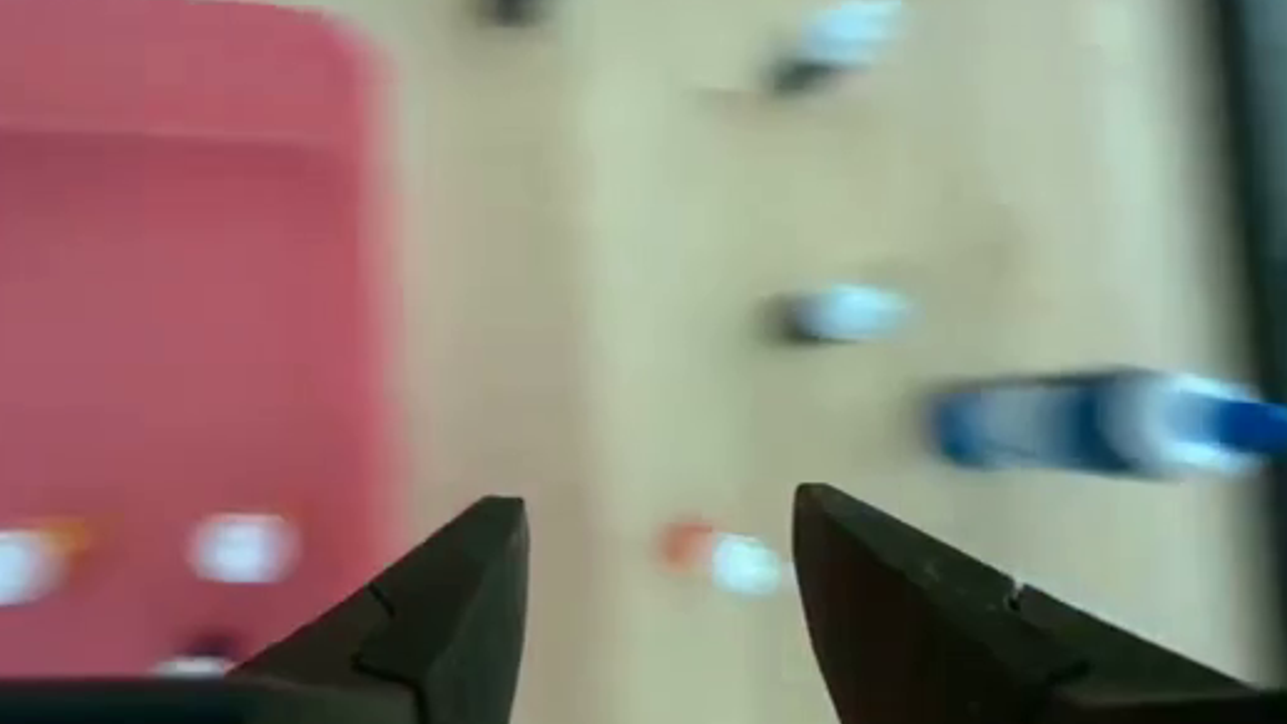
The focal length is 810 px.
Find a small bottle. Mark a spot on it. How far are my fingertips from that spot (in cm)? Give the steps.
Where the fingertips would meet: pixel (658, 512), depth ≈ 10.9 cm
Small bottle: pixel (1126, 421), depth ≈ 23.1 cm
Ahead = object depth - fingertip depth = 23.1 - 10.9 = 12.2 cm
Right of the fingertips ≈ 14.7 cm
Down from the fingertips ≈ -0.5 cm
Straight-line distance = sqrt(ahead^2 + right^2 + down^2) = sqrt(12.2^2 + 14.7^2 + (-0.5)^2) = 19.1 cm
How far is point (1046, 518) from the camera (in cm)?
33.2
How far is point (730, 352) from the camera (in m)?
0.30
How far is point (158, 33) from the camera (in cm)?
24.6
